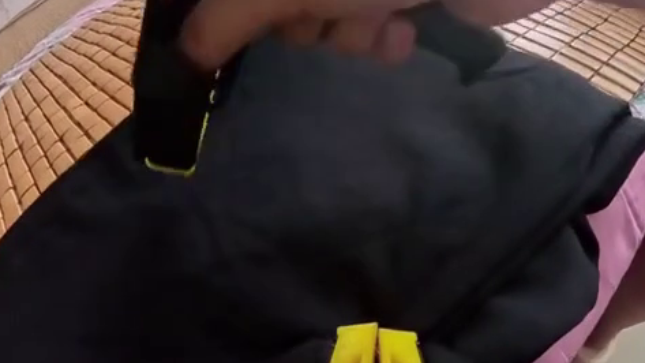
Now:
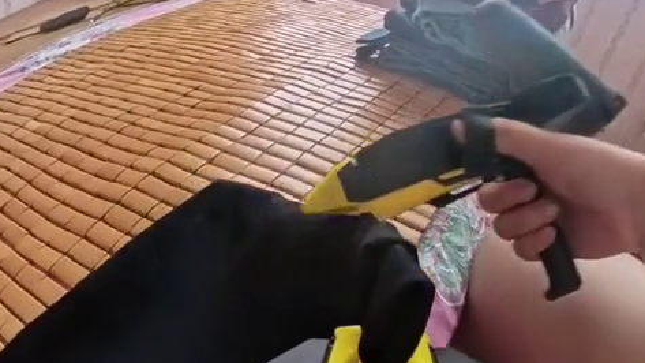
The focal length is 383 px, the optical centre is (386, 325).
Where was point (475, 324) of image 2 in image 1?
out of view
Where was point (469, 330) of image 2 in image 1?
out of view
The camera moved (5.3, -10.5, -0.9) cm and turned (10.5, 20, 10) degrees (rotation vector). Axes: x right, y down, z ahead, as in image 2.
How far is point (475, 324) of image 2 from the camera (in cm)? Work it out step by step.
Same point in image 1: out of view, so can't triangulate
Estimated depth ~ 39.3 cm
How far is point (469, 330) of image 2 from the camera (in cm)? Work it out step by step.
Same point in image 1: out of view, so can't triangulate
Estimated depth ~ 40.6 cm
